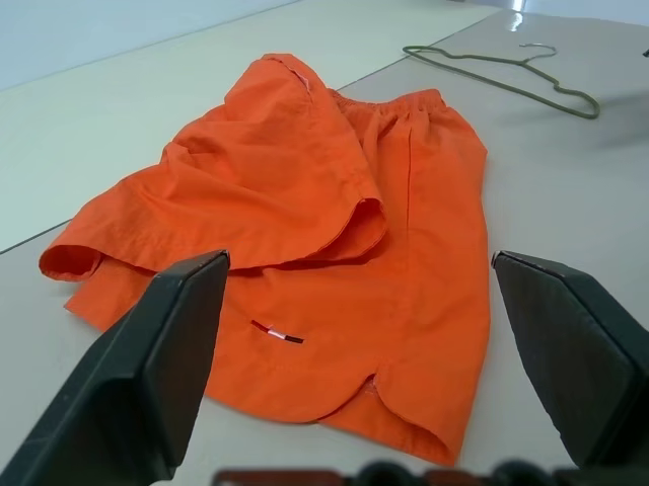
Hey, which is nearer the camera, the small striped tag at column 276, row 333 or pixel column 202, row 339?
pixel column 202, row 339
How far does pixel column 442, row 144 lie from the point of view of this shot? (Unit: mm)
358 mm
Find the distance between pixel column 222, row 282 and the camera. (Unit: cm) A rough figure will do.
10 cm
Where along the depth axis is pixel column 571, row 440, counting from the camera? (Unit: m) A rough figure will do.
0.07 m
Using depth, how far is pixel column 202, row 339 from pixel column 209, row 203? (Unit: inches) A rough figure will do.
9 in
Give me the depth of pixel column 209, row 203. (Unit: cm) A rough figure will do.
31 cm
